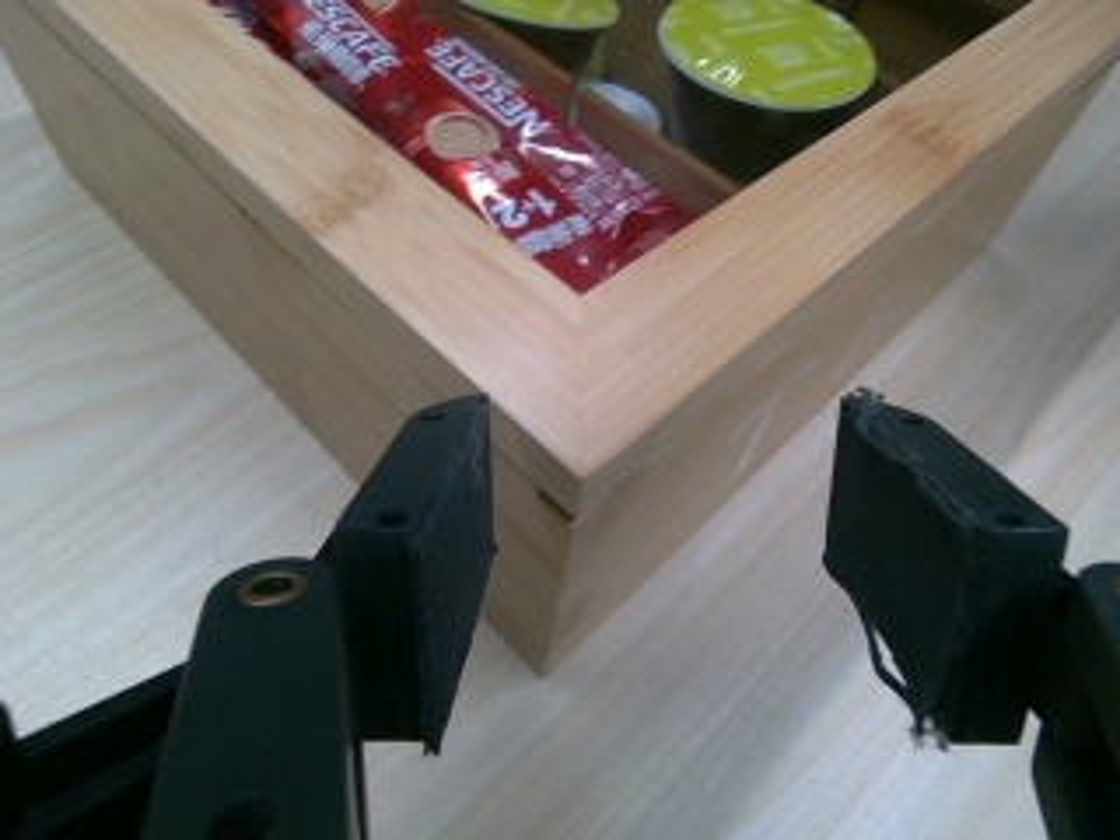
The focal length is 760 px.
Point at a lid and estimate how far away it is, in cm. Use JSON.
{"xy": [775, 54], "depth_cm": 17.9}
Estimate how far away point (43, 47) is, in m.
0.180
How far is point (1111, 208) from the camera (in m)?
0.305
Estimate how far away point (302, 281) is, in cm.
13.8
